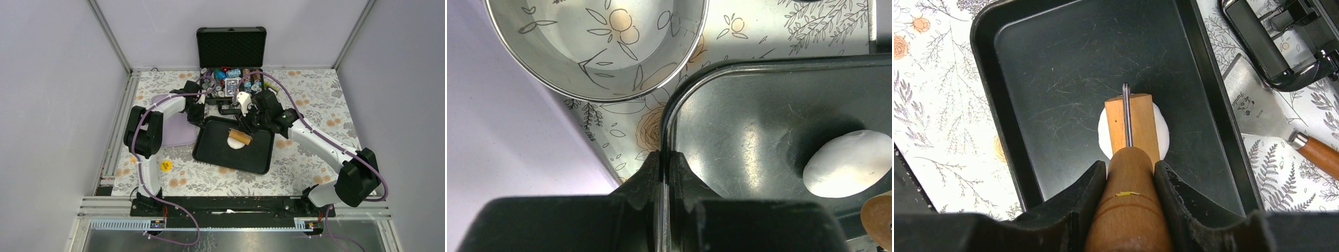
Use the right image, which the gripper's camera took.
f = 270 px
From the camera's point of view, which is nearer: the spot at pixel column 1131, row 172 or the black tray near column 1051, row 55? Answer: spot at pixel column 1131, row 172
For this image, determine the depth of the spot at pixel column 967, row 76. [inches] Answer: 12.6
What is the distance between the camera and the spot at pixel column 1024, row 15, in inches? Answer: 12.4
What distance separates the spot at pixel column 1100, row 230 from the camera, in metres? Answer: 0.080
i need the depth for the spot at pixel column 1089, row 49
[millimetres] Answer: 310
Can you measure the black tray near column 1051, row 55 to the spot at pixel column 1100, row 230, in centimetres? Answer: 26.8
